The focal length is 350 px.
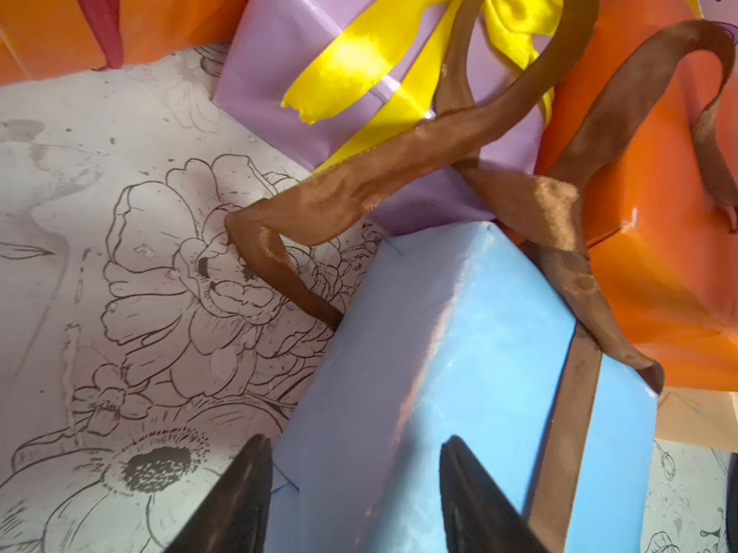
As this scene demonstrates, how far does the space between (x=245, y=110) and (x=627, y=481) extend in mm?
225

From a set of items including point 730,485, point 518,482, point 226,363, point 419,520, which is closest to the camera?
point 419,520

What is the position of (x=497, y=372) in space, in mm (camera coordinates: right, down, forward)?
(44, 31, 125)

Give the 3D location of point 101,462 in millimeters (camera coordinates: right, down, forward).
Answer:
(-99, 64, 131)

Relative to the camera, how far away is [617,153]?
132 mm

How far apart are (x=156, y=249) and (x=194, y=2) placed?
94mm

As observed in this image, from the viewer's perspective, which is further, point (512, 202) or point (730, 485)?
point (730, 485)

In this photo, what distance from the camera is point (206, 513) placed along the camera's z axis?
6.9 cm

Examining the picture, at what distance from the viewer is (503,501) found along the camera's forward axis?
2.84 inches

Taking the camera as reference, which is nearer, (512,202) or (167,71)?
(512,202)

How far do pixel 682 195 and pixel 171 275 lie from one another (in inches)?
8.60

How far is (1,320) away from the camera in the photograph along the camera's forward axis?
0.400 ft

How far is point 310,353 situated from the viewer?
176 mm

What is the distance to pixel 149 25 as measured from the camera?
0.421ft

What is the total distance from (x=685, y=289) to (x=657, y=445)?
0.820 feet

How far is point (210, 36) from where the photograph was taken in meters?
0.16

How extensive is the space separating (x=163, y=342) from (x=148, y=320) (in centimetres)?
1.0

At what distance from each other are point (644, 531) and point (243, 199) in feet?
1.21

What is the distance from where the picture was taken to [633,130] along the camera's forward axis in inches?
5.07

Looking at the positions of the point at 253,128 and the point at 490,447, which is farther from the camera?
the point at 253,128

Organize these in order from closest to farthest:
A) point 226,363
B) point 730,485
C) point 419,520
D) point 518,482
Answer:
point 419,520
point 518,482
point 226,363
point 730,485

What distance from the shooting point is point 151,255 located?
147 mm

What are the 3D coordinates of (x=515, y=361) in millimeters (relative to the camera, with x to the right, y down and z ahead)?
(52, 29, 131)
